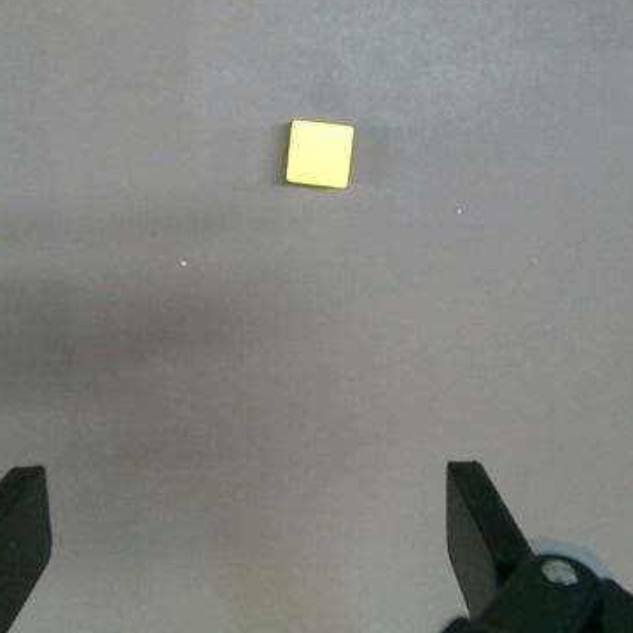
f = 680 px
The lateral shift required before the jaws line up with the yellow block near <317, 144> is 3.4 centimeters right.
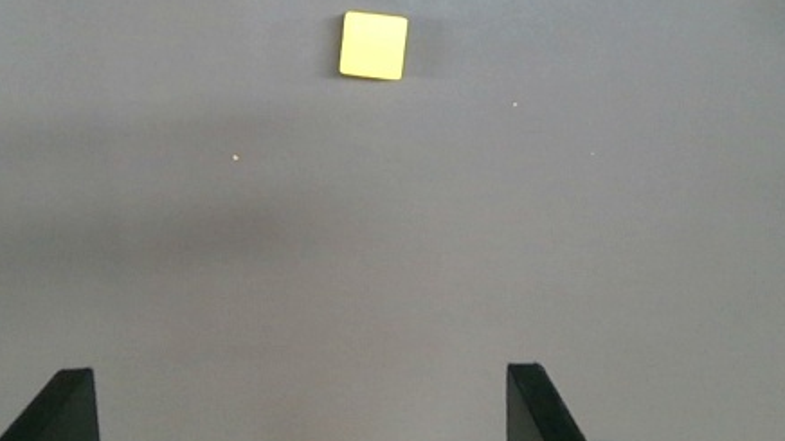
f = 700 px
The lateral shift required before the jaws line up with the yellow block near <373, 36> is 3.5 centimeters right.
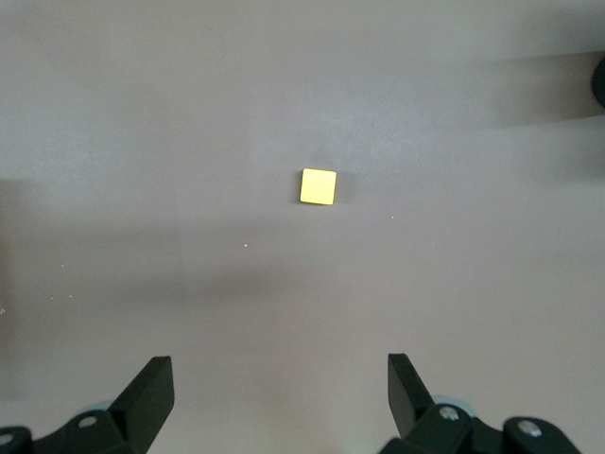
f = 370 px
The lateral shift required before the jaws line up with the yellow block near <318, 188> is 3.5 centimeters right.
